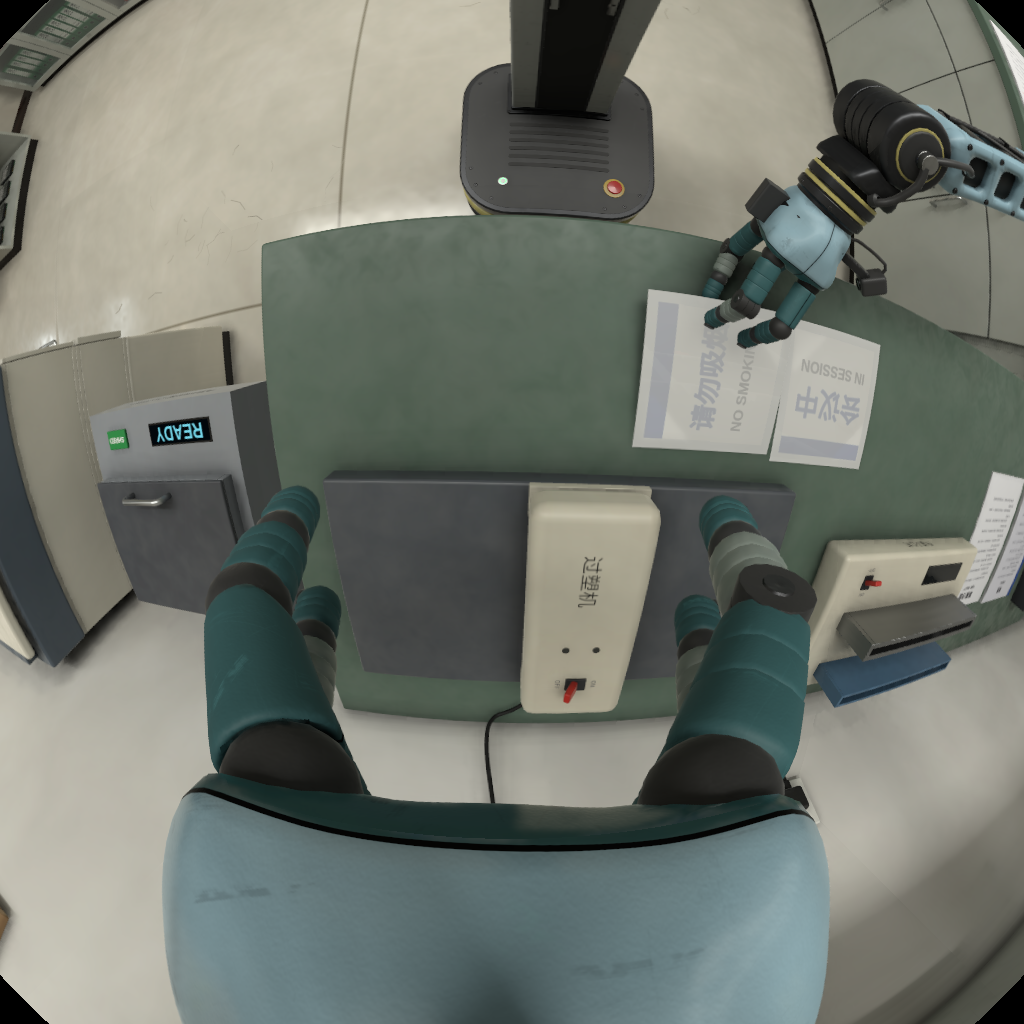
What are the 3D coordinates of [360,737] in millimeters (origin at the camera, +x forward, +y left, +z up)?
(519, 221, -329)

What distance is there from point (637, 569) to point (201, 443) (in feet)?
1.968

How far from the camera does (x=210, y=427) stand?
1.563ft

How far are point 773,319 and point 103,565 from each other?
1205mm

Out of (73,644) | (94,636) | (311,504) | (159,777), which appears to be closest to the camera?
(311,504)

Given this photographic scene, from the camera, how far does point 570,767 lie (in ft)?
1.612

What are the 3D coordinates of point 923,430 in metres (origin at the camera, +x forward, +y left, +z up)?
(0.360, -0.560, 0.111)

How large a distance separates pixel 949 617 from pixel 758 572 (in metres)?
0.703

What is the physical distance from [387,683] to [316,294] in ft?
1.602

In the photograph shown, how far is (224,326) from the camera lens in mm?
1032

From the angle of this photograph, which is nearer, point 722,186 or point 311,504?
point 311,504

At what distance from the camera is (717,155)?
0.805m

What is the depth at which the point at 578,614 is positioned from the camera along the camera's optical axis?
366mm

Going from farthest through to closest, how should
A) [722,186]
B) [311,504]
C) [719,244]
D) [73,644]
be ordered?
[722,186]
[73,644]
[719,244]
[311,504]

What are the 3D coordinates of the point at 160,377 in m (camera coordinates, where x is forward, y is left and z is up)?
(0.764, 0.907, 0.347)

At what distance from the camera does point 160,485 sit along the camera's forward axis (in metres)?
0.480

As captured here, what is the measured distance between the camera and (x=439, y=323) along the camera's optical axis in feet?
1.119

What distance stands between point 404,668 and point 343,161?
1314 millimetres

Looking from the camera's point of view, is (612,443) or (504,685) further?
(504,685)

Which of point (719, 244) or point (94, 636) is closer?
point (719, 244)

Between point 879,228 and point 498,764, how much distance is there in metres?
1.629

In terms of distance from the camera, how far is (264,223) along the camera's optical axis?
90.1cm

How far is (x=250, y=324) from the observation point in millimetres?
1037
